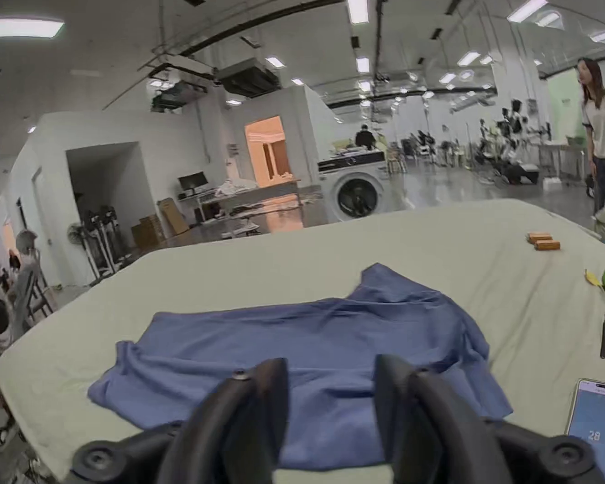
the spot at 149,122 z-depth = 521 cm
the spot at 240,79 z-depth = 546 cm
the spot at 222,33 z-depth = 382 cm
